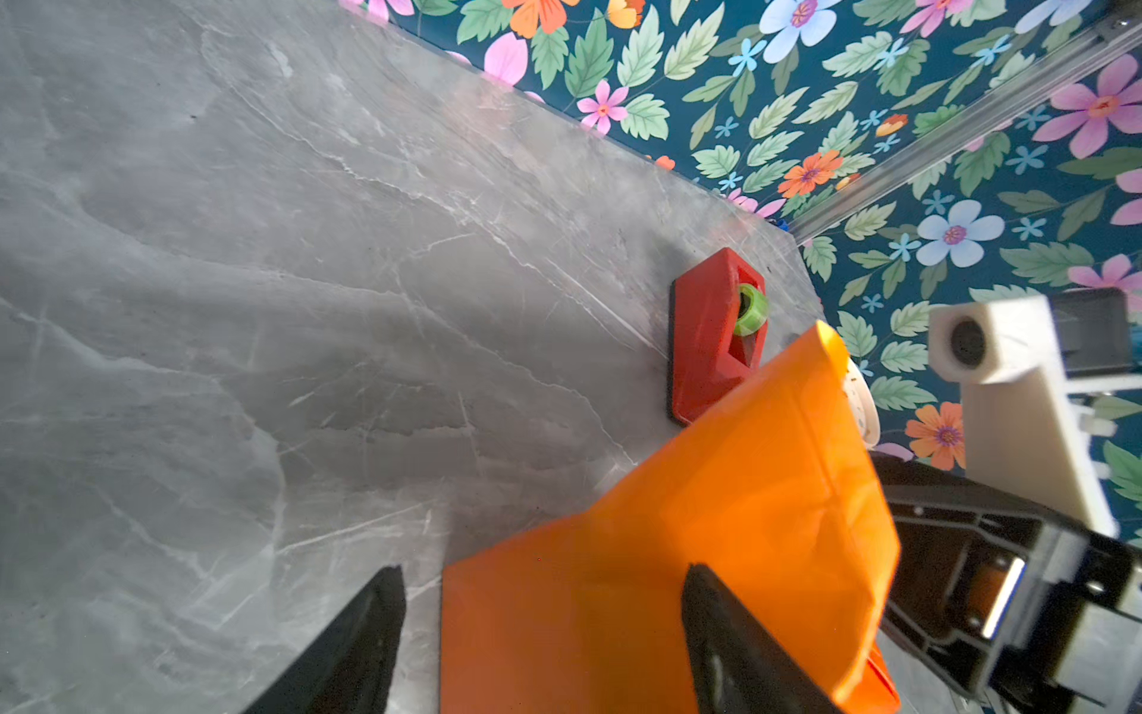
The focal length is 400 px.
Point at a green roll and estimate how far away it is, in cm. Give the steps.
Location: (755, 303)
Opposite edges: (749, 333), (755, 287)
Apparent size = sqrt((755 - 749)^2 + (333 - 287)^2) = 46 px
Physical size: about 3.8 cm
Depth = focal length * physical size / apparent size = 400 * 3.8 / 46 = 33.0 cm
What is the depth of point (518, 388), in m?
0.272
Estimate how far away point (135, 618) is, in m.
0.146
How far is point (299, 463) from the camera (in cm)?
19.0
